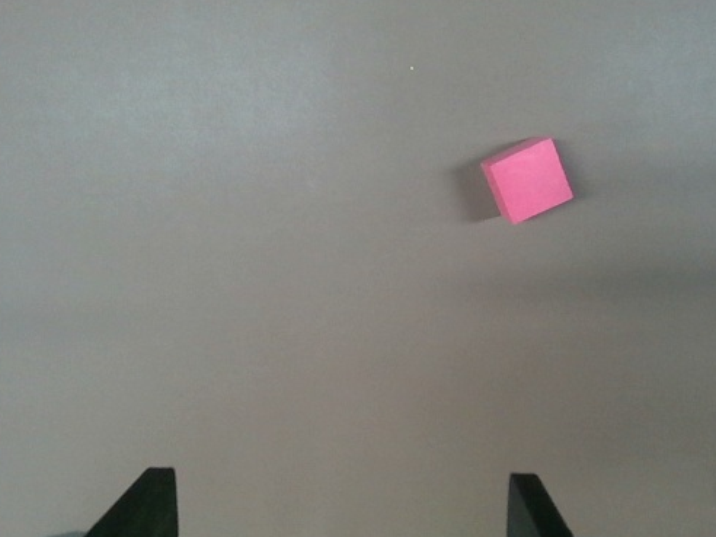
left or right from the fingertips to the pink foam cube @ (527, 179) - right
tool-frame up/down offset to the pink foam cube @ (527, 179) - up 13.3 cm
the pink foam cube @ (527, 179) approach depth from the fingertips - 36.2 cm
